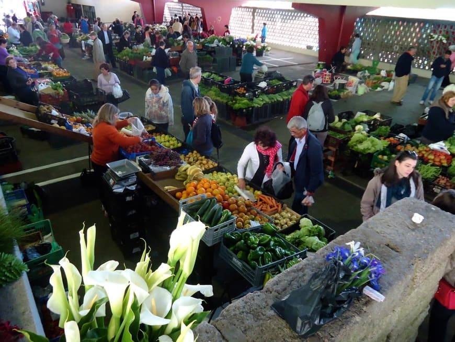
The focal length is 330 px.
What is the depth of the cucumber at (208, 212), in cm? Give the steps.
Opposite edges: (216, 199), (203, 222)
Actual size ≈ 28.8 cm
Size in pixels = √((216 - 203)² + (222 - 199)²) = 26 px
Distance from the camera = focal length × actual size / size in pixels = 330 × 28.8 / 26 = 365.5 cm
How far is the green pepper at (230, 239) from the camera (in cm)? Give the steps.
Opposite edges: (223, 239), (239, 239)
Actual size ≈ 16.4 cm
Size in pixels = 239 - 223 = 16 px
Distance from the camera = focal length × actual size / size in pixels = 330 × 16.4 / 16 = 338.2 cm
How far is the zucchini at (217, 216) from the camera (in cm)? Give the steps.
Opposite edges: (221, 205), (210, 227)
Actual size ≈ 25.4 cm
Size in pixels = √((221 - 210)² + (227 - 205)²) = 25 px
Distance from the camera = focal length × actual size / size in pixels = 330 × 25.4 / 25 = 335.3 cm
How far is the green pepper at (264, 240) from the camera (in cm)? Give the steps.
Opposite edges: (258, 239), (271, 239)
Actual size ≈ 12.9 cm
Size in pixels = 271 - 258 = 13 px
Distance from the camera = focal length × actual size / size in pixels = 330 × 12.9 / 13 = 327.5 cm
